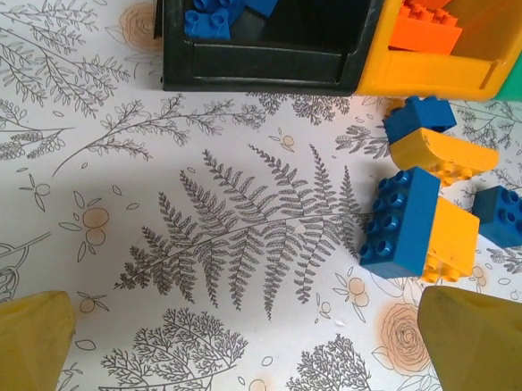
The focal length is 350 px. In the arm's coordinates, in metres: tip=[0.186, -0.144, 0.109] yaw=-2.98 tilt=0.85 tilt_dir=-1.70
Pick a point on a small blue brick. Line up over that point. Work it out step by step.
Small blue brick: at (497, 207)
Where the gripper would land: (188, 305)
Gap right in the image ≈ 0.206 m
Gap up in the image ≈ 0.060 m
Image right, in the arm's axes = (cos(yaw), sin(yaw)) = (cos(-2.98), sin(-2.98)) = (-0.987, -0.161)
Image up, in the arm's axes = (-sin(yaw), cos(yaw)) = (0.161, -0.987)
Move = gap right × image right + gap up × image up = 0.206 × (-0.987, -0.161) + 0.060 × (0.161, -0.987) = (-0.194, -0.092) m
Goal = tip + move = (0.186, -0.144) + (-0.194, -0.092) = (-0.008, -0.236) m
Length of the move = √((-0.194)² + (-0.092)²) = 0.215 m
Lined up to begin with (within 0.02 m)? 0.215 ≥ 0.02, so no
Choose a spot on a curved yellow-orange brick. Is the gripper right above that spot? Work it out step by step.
Curved yellow-orange brick: at (453, 159)
Where the gripper would land: (188, 305)
Gap right in the image ≈ 0.162 m
Gap up in the image ≈ 0.086 m
Image right, in the arm's axes = (cos(yaw), sin(yaw)) = (cos(-2.98), sin(-2.98)) = (-0.987, -0.161)
Image up, in the arm's axes = (-sin(yaw), cos(yaw)) = (0.161, -0.987)
Move = gap right × image right + gap up × image up = 0.162 × (-0.987, -0.161) + 0.086 × (0.161, -0.987) = (-0.146, -0.111) m
Goal = tip + move = (0.186, -0.144) + (-0.146, -0.111) = (0.040, -0.255) m
Length of the move = √((-0.146)² + (-0.111)²) = 0.183 m
Lined up (within 0.02 m)? 0.183 ≥ 0.02, so no
